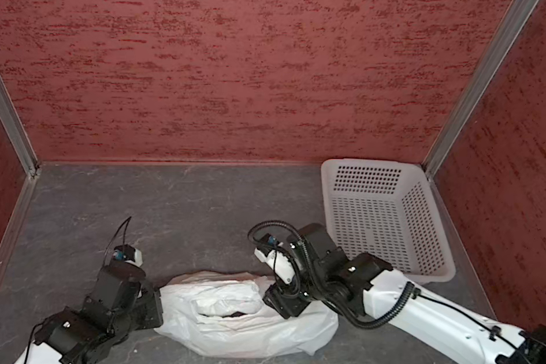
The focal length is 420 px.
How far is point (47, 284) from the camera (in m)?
0.988
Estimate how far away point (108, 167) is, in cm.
123.0
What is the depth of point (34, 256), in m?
1.035
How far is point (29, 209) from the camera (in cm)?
115.0
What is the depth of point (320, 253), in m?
0.658
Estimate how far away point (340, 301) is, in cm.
59.6
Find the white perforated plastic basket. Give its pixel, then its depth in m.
(392, 205), 1.144 m
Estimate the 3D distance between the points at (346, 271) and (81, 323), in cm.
38.4
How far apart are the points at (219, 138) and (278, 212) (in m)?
0.270
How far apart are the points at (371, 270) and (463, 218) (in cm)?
70.8
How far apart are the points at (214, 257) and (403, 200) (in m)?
0.539
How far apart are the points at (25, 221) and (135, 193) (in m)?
0.302
